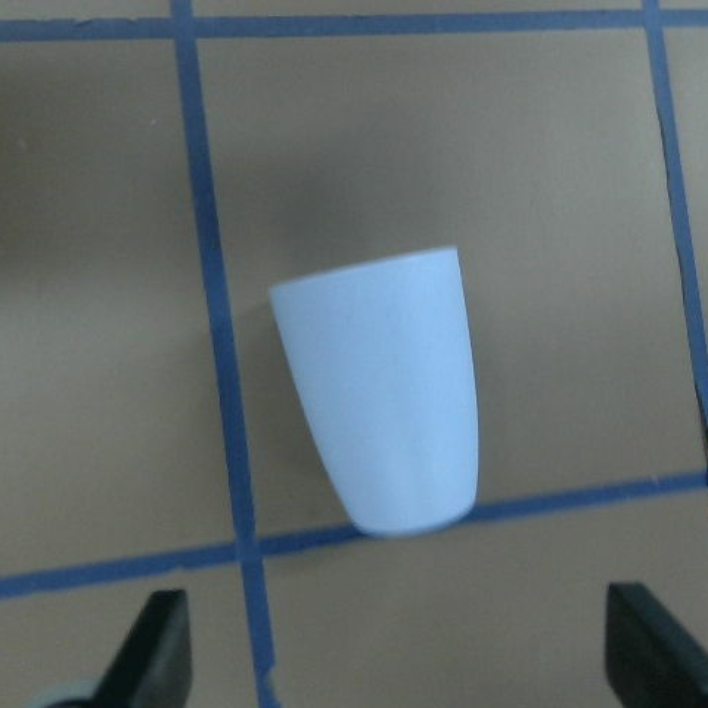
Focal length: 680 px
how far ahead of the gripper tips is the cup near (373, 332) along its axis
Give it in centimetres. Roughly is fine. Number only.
9
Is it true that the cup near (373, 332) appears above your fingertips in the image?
yes
